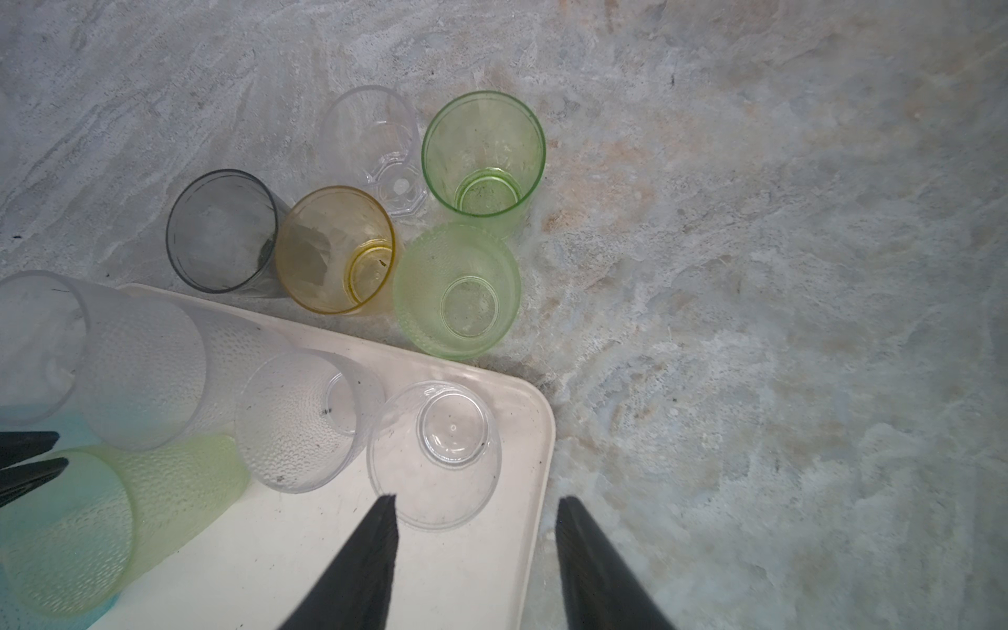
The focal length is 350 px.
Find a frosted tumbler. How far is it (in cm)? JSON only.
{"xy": [92, 528], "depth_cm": 18.0}
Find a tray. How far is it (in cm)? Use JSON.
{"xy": [236, 580], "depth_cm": 26.9}
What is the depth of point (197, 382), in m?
0.183
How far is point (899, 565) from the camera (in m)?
0.235
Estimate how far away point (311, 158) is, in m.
0.306
